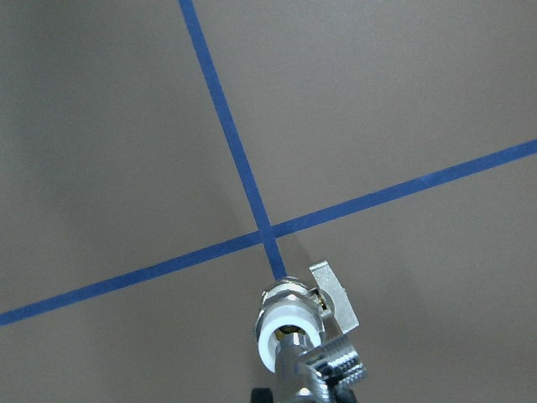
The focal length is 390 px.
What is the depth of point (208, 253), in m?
0.301
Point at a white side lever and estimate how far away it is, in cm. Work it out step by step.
Location: (334, 295)
Edges: (319, 262), (353, 329)
Span in pixels = √((353 - 319)² + (329 - 262)²) = 75 px
True span ≈ 4.9 cm
Distance = focal length · true span / span in pixels = 390 · 4.9 / 75 = 25.5 cm
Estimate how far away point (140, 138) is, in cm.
30.2
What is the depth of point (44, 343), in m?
0.315
